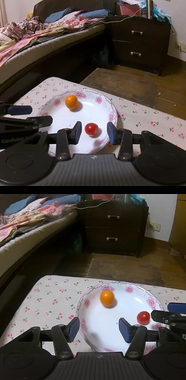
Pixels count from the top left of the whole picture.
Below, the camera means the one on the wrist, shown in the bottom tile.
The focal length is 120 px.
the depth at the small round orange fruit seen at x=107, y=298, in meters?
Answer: 0.238 m
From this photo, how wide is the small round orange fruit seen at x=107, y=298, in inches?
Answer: 1.3 in
